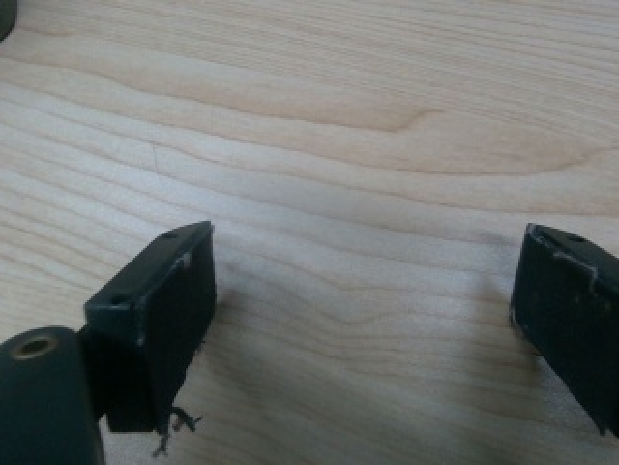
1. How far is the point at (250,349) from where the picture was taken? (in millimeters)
100 millimeters.
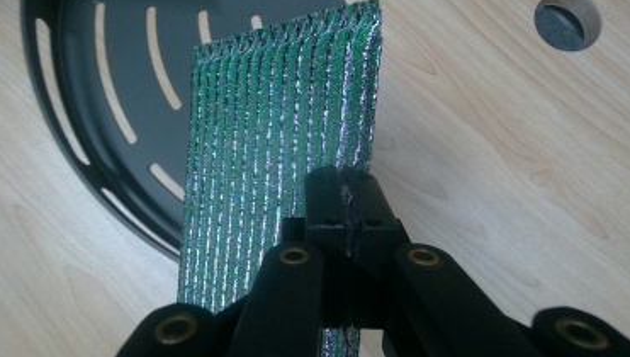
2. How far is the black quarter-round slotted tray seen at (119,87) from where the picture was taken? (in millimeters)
268 millimeters.
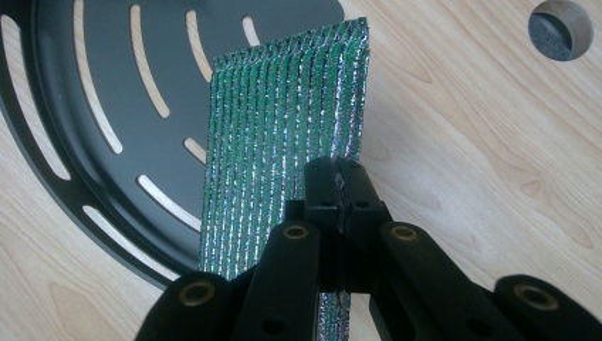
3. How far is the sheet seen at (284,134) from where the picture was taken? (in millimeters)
128 millimeters.
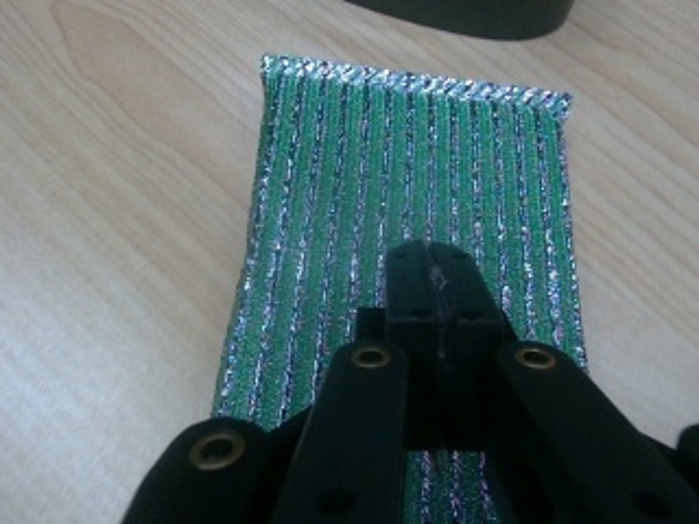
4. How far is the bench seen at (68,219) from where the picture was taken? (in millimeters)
133 millimeters.
